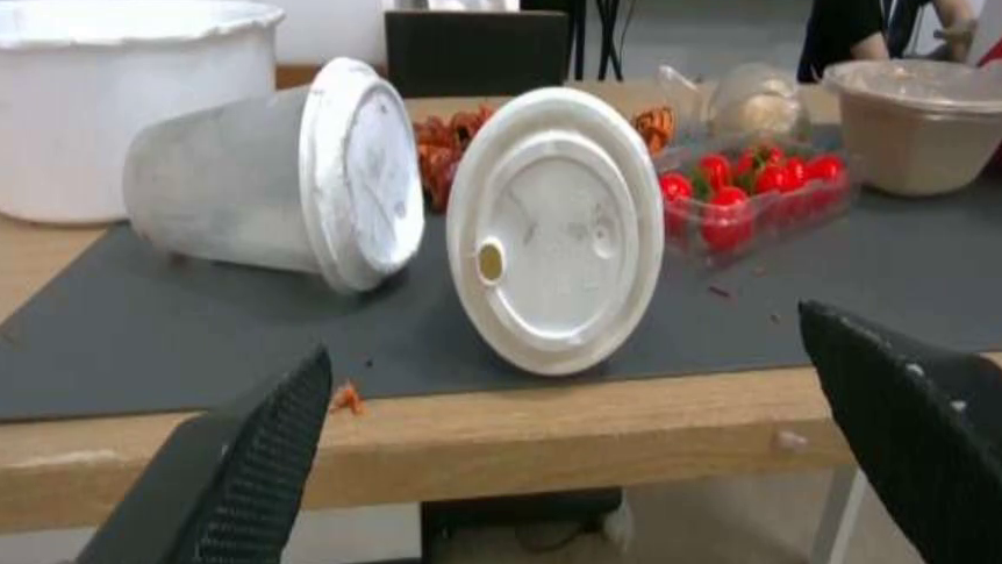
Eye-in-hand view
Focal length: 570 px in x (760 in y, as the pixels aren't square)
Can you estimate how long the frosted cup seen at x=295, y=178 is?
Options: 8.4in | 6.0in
6.0in
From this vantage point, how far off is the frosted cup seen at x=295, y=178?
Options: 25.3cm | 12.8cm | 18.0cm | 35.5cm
25.3cm
